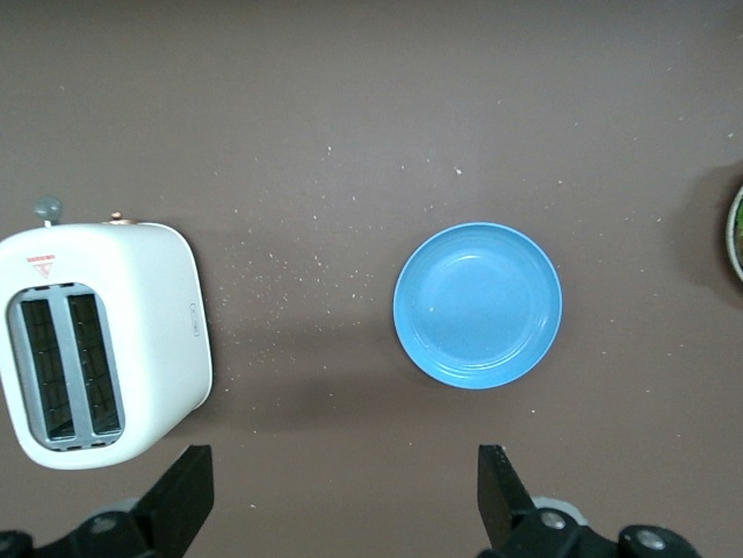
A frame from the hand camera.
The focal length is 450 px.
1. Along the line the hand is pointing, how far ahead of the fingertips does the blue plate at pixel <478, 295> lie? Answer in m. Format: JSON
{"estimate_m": 0.379}
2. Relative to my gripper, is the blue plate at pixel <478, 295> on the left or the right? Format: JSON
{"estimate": "right"}
